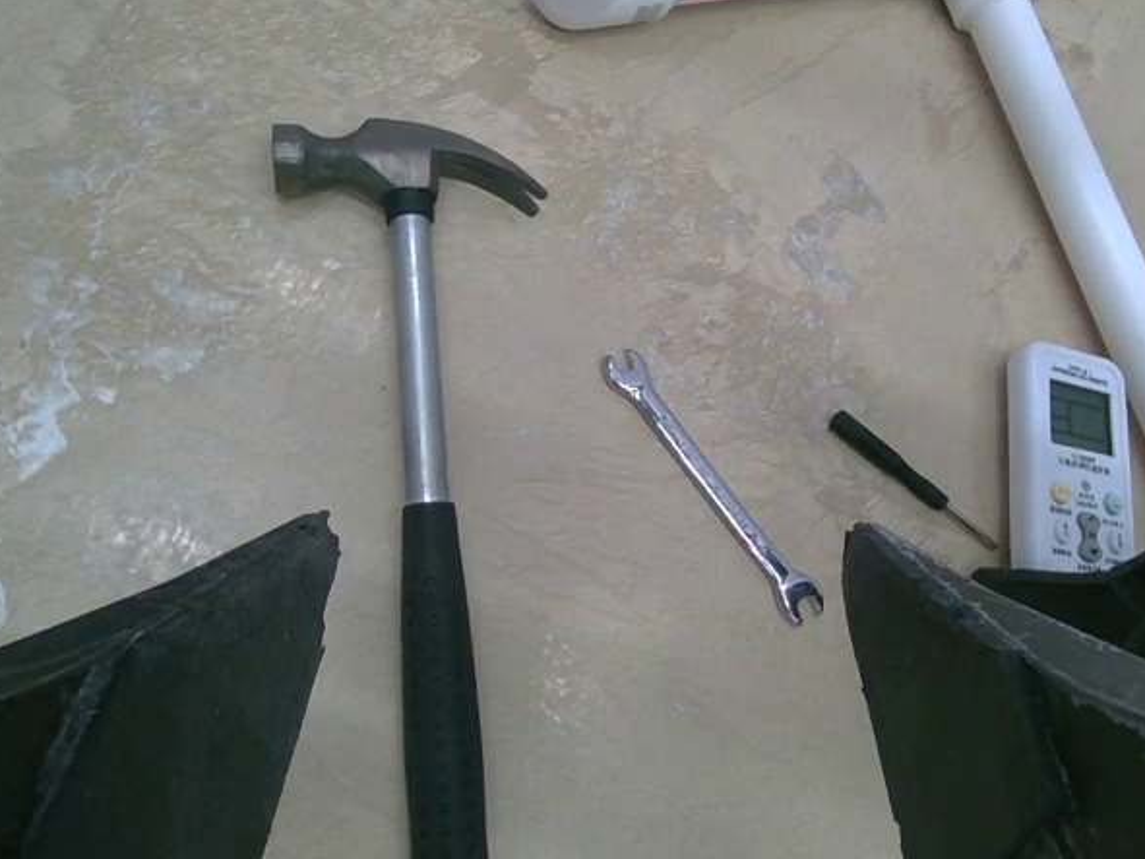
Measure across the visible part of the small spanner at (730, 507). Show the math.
Real size: about 10.3 cm
Opposite edges: (615, 355), (804, 606)
Size in pixels = sqrt((804 - 615)^2 + (606 - 355)^2) = 314 px
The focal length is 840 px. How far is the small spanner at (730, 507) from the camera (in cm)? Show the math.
Depth = focal length * real size / size in pixels = 840 * 10.3 / 314 = 27.6 cm
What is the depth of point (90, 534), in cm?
21.2
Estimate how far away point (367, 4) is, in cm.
27.5
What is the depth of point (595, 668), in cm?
24.7
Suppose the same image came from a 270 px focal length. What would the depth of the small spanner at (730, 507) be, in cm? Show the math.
Depth = focal length * real size / size in pixels = 270 * 10.3 / 314 = 8.9 cm
